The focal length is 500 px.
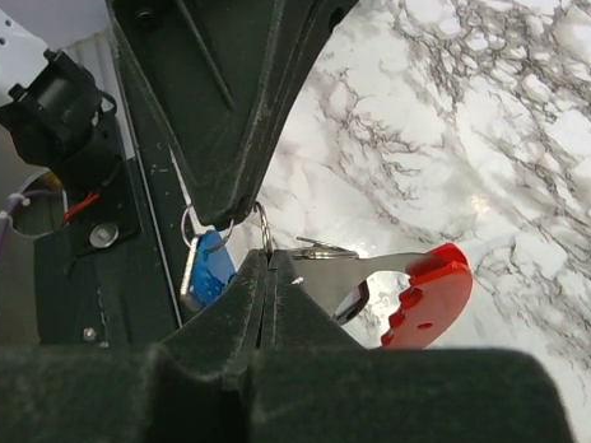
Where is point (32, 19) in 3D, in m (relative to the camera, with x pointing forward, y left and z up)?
(0.672, 0.365, 0.280)

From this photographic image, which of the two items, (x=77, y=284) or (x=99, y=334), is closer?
(x=99, y=334)

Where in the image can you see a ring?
[265, 227]

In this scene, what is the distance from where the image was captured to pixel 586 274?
0.38 m

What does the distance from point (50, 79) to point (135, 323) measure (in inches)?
8.95

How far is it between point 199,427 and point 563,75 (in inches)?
21.64

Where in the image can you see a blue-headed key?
(210,266)

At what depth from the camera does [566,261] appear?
39.1 centimetres

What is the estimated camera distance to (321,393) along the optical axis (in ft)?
0.11

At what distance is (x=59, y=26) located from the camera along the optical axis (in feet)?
2.27

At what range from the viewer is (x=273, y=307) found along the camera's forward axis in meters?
0.10

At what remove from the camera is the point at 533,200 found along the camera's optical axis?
42.7 cm

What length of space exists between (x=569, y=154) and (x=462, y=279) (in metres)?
0.32

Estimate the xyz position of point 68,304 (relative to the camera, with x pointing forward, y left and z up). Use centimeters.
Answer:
(46.6, 21.2, -7.7)

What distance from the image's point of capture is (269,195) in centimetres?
48.9

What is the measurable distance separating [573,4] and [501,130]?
20.9 centimetres

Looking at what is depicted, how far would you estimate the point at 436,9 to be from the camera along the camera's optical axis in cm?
59.1

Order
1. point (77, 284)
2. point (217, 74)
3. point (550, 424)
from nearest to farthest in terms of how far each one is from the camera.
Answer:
1. point (550, 424)
2. point (217, 74)
3. point (77, 284)

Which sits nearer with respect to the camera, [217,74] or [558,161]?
[217,74]
